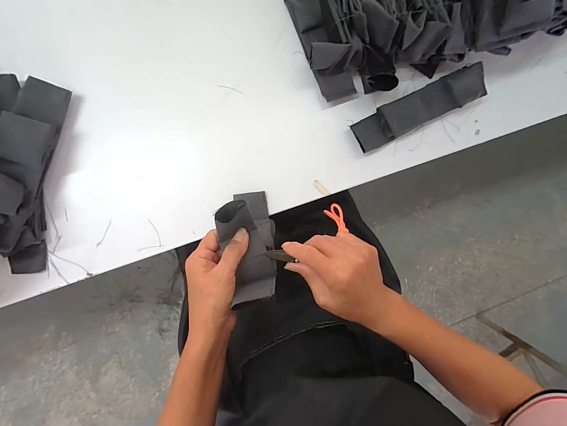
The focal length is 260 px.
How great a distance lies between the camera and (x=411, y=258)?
1.20 metres

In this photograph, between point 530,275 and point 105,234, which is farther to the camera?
point 530,275

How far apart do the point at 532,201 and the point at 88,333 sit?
2067mm

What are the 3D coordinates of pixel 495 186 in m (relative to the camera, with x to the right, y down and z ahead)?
(1.007, -0.128, 1.250)

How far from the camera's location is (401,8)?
309mm

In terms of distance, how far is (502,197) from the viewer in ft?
4.12

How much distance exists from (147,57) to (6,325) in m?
1.36

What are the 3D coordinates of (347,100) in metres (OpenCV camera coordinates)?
(0.089, -0.156, 0.366)

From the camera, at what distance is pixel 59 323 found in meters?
1.11

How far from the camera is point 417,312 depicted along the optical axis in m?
0.28

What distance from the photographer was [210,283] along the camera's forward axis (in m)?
0.25

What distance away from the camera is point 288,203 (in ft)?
1.19

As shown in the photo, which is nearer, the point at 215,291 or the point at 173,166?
the point at 215,291

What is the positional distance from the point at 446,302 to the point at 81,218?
1.40 meters

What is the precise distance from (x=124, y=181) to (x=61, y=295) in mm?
1105

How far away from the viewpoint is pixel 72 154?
325 mm

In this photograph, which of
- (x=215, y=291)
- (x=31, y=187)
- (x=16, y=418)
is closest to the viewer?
(x=215, y=291)

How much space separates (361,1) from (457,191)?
1.20 meters

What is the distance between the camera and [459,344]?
0.28 metres

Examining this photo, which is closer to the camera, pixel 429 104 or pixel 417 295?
pixel 429 104

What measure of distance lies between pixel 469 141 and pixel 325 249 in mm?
301

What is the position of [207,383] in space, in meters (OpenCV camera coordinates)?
(-0.074, 0.167, 0.257)

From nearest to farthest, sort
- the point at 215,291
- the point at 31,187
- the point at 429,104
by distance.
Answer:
the point at 215,291 < the point at 31,187 < the point at 429,104
